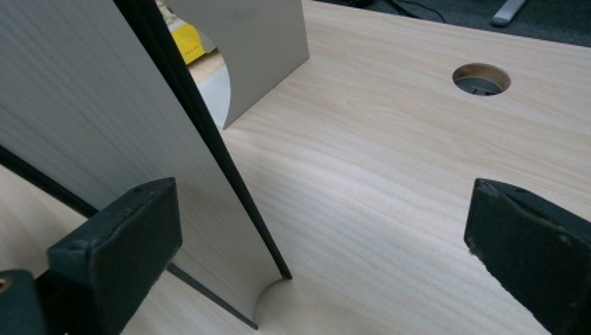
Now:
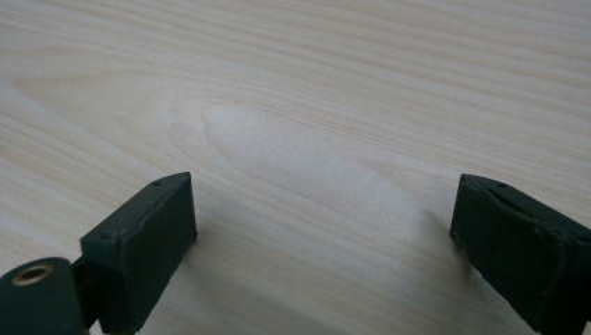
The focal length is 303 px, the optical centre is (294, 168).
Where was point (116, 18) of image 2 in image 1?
[323, 245]
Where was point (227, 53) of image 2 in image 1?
[413, 303]
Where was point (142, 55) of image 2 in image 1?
[346, 290]
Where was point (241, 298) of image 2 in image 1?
out of view
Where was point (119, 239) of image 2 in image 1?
on the gripper
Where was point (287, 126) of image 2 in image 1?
out of view
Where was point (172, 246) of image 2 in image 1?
on the gripper
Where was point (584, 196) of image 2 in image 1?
out of view
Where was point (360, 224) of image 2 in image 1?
out of view
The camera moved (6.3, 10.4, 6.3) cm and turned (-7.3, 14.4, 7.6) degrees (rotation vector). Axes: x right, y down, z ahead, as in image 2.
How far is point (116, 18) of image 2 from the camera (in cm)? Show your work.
Same point in image 1: (323, 245)
Lens distortion: small
Without the rotation = (323, 245) rotated by (7.3, -14.4, -7.6) degrees = (254, 206)
Shift in y = 206 - 18 = 188 px
Pixels from centre = 206 - 168 = 38 px
Depth = (focal length × move down - pixels from centre × move ahead) / shift = (303 × 10.4 - 38 × 6.3) / 188 = (3151.2 - 239.4) / 188 = 2911.8 / 188 = 15.5 cm
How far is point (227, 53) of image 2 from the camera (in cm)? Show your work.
Same point in image 1: (413, 303)
Lens distortion: small
Without the rotation = (413, 303) rotated by (7.3, -14.4, -7.6) degrees = (341, 242)
Shift in y = 242 - 53 = 189 px
Pixels from centre = 242 - 168 = 74 px
Depth = (focal length × move down - pixels from centre × move ahead) / shift = (303 × 10.4 - 74 × 6.3) / 189 = (3151.2 - 466.2) / 189 = 2685 / 189 = 14.2 cm
